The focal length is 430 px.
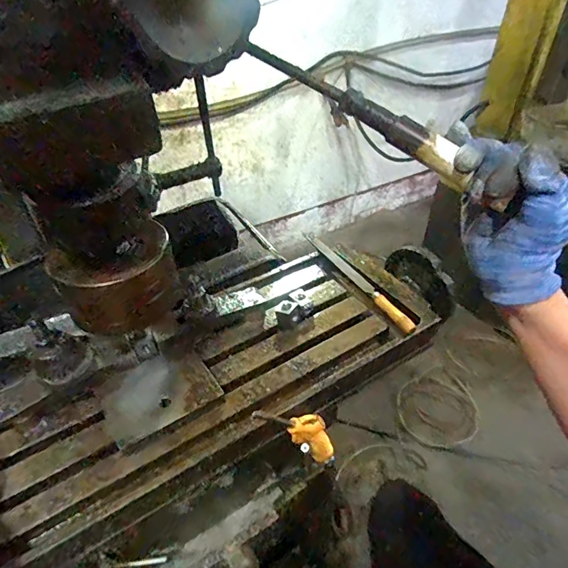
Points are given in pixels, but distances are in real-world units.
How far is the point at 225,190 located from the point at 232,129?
0.856 feet

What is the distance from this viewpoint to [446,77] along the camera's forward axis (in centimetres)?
222.4

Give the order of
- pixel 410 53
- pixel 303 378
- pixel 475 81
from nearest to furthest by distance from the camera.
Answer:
pixel 303 378, pixel 410 53, pixel 475 81

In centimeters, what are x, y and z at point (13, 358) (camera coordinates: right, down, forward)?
(-36.3, 9.9, 57.7)

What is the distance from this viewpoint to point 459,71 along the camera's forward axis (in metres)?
2.235

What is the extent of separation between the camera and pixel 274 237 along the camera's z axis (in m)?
2.232

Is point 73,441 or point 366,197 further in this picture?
point 366,197

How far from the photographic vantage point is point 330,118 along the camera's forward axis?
75.66 inches

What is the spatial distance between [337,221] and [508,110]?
3.154 ft

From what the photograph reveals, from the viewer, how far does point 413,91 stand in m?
2.222

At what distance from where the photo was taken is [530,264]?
0.313 metres

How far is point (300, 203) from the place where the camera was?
7.270ft

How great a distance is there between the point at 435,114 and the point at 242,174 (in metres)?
1.179

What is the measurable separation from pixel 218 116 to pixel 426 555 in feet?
5.217

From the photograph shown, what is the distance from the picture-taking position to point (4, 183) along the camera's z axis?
1.206 ft

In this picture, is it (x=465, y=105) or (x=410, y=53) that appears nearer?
(x=410, y=53)

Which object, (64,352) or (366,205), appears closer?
(64,352)

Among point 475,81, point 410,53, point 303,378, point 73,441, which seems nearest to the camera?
point 73,441

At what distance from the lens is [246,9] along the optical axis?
0.311 metres

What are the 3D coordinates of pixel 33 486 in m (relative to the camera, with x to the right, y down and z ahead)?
(-0.268, 0.217, 0.460)

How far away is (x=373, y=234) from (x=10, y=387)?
7.125 feet

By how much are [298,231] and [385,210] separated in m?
0.531

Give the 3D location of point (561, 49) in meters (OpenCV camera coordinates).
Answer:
(0.825, -0.698, 1.279)
